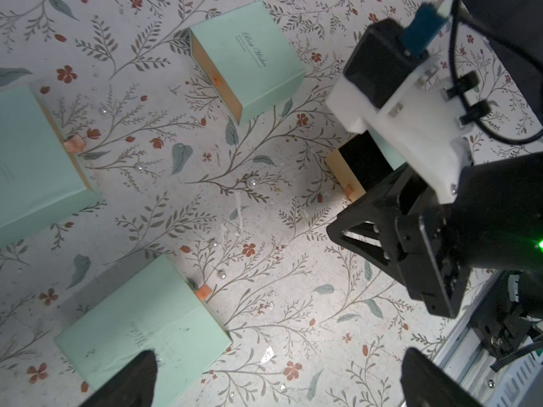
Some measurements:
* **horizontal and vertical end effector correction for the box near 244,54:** Left 33 millimeters; up 116 millimeters.
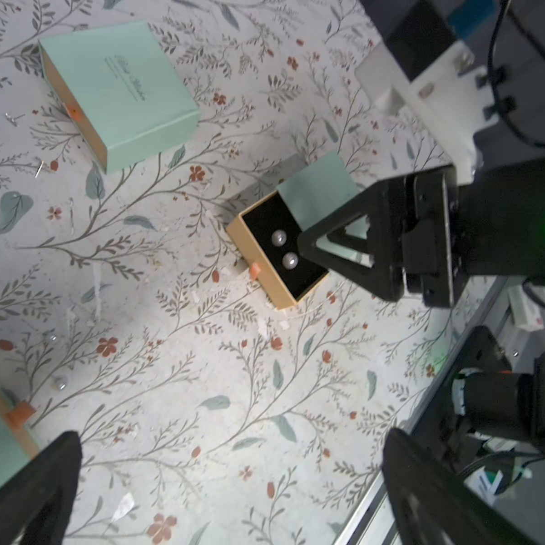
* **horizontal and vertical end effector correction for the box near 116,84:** Left 87 millimeters; up 103 millimeters.
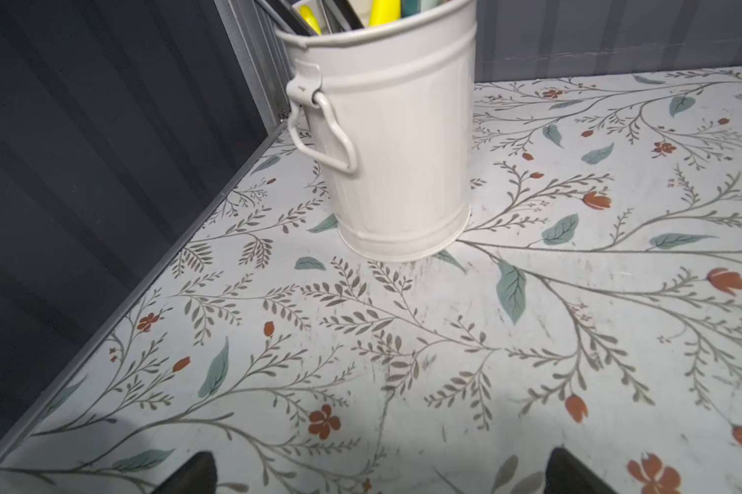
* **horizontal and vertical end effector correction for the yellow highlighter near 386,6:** Right 5 millimeters; up 127 millimeters.
